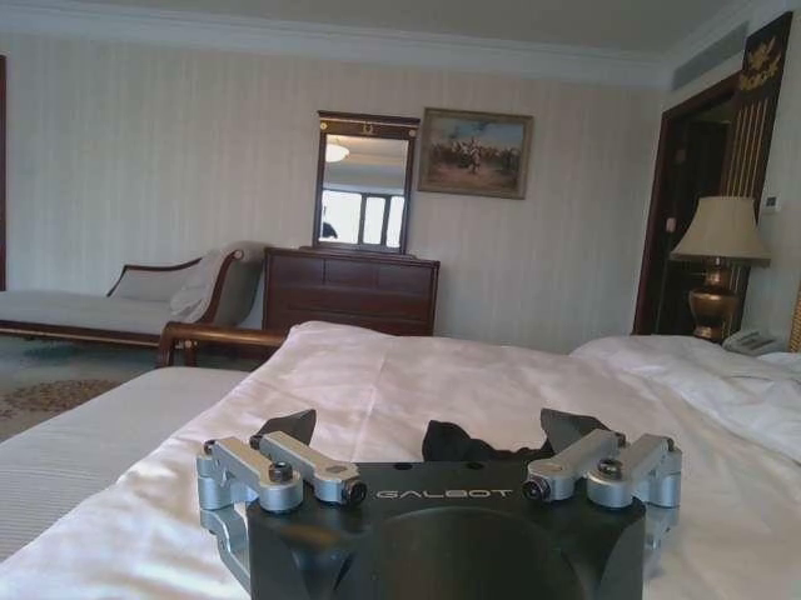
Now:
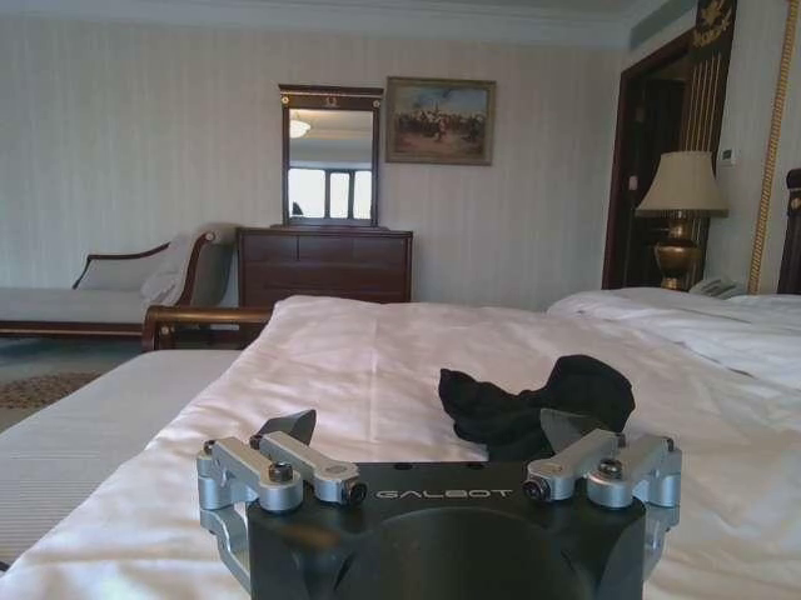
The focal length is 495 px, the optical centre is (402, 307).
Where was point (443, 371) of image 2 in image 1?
[432, 424]
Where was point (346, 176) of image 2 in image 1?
[382, 201]
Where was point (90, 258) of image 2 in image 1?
[126, 268]
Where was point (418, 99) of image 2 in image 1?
[454, 130]
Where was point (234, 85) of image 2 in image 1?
[276, 110]
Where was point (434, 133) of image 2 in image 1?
[468, 164]
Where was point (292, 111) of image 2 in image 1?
[329, 137]
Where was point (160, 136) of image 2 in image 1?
[202, 155]
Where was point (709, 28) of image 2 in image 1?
[756, 72]
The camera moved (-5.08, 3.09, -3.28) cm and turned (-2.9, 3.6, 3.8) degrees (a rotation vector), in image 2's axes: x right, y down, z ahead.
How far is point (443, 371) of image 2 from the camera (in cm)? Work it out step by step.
In image 1: (432, 424)
Lens distortion: small
With the camera's turn undone = (432, 424) rotated by (2.9, -3.6, -3.8) degrees = (407, 396)
Shift in x = 407 - 443 = -36 px
Pixels from centre = 407 - 402 = 5 px
Depth = (focal length * move right - pixels from centre * move ahead) / shift = (495 * (-5.08) - 5 * (-3.28)) / (-36) = (-2514.6 - (-16.4)) / (-36) = -2498.2 / (-36) = 69.4 cm
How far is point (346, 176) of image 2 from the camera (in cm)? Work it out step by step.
In image 1: (382, 201)
Lens distortion: small
With the camera's turn undone = (382, 201) rotated by (2.9, -3.6, -3.8) degrees = (342, 177)
Shift in x = 342 - 346 = -4 px, too small to triangulate
Depth ≈ 363.9 cm
